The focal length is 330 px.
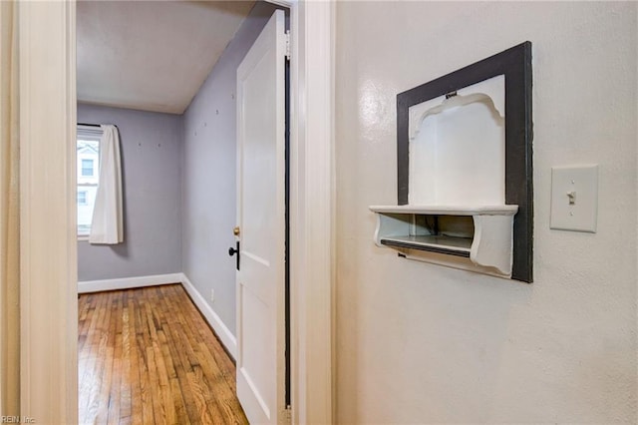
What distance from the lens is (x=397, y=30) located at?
3.24 ft

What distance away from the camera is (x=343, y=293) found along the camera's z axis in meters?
1.26

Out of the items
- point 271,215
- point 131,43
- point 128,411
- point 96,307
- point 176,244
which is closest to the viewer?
point 271,215

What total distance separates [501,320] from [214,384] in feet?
6.95

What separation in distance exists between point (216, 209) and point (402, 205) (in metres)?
2.52

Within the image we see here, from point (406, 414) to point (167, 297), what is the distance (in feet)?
13.0

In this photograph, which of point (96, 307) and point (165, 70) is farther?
point (96, 307)

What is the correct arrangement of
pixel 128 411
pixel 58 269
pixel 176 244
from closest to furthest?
pixel 58 269 → pixel 128 411 → pixel 176 244

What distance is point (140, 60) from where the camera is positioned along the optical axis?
2984mm

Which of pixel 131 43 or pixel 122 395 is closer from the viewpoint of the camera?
pixel 122 395

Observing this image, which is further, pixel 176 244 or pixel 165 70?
pixel 176 244

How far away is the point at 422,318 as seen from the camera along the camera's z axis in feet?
2.99

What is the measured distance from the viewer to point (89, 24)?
7.86 ft

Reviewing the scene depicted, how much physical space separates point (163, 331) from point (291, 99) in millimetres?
2736

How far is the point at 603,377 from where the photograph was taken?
0.55 metres

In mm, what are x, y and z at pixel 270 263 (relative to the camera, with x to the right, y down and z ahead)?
(-221, 235, 1525)

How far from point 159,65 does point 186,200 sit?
1933 mm

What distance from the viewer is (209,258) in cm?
342

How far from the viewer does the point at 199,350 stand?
2.77 m

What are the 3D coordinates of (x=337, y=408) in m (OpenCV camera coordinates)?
(0.07, 0.76, 1.30)

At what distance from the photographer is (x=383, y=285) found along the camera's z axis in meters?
1.05

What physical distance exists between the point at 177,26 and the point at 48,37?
179 centimetres

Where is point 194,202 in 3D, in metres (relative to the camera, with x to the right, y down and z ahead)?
(-1.52, -0.13, 4.09)
